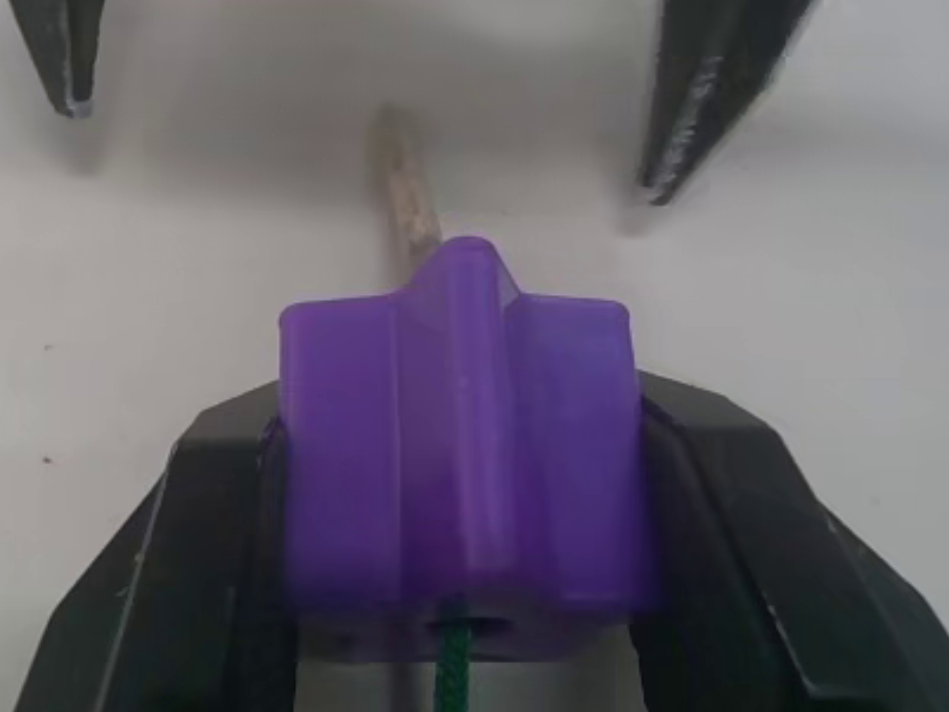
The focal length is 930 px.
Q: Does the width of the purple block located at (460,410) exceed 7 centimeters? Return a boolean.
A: False
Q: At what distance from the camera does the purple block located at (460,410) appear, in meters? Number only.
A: 0.074
